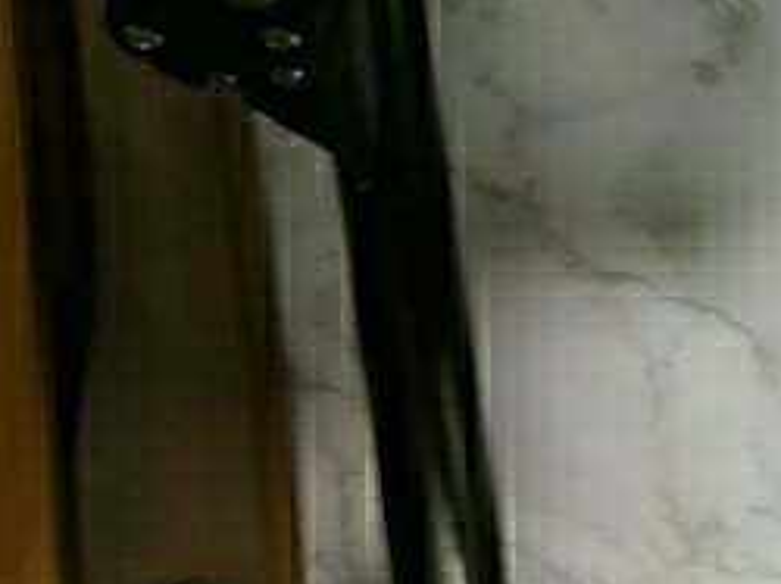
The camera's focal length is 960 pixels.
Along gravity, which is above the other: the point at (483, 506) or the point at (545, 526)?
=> point at (483, 506)
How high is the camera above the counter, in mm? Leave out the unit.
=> 254
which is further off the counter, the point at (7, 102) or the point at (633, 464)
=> point at (7, 102)
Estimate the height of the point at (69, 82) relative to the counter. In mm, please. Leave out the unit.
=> 117
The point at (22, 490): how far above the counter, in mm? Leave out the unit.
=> 131
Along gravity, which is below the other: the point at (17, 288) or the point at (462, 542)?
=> point at (462, 542)
